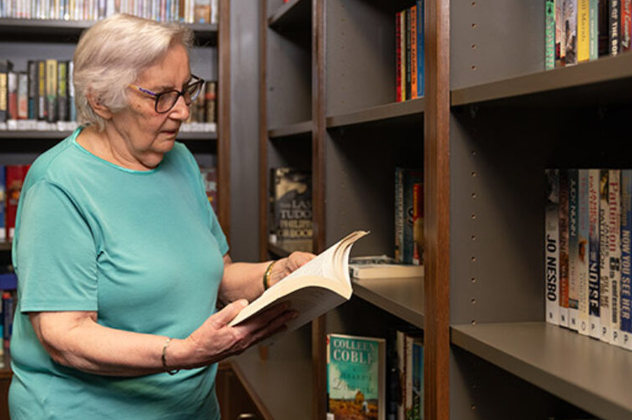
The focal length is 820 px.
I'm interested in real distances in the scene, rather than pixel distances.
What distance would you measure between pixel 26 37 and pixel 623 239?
2.70 metres

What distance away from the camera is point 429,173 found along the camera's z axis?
4.21 ft

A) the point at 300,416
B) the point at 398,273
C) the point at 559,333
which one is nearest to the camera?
the point at 559,333

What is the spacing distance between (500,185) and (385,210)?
0.85 metres

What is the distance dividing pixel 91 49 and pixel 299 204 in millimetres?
1100

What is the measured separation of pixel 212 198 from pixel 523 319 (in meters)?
2.03

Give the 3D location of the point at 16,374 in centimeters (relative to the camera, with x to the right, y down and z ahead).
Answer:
(-61, 33, 168)

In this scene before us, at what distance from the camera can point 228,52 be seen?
3109mm

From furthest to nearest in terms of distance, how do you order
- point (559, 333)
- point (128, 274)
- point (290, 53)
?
point (290, 53), point (128, 274), point (559, 333)

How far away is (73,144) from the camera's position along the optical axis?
164cm

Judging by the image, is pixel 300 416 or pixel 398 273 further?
pixel 300 416

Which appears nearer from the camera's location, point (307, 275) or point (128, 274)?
point (307, 275)

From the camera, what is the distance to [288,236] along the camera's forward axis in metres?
2.62

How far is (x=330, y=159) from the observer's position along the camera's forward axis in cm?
203

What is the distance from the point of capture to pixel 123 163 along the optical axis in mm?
1683

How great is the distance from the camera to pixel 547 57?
127 cm

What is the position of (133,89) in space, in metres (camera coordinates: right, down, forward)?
(-0.36, -0.24, 1.65)

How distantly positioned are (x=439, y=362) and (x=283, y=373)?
152 cm

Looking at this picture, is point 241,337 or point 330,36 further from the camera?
point 330,36

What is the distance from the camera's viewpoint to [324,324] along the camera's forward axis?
6.81 ft

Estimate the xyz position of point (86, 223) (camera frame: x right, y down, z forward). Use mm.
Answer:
(-431, 26, 1557)

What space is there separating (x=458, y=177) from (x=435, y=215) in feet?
0.22

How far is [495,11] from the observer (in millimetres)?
1265
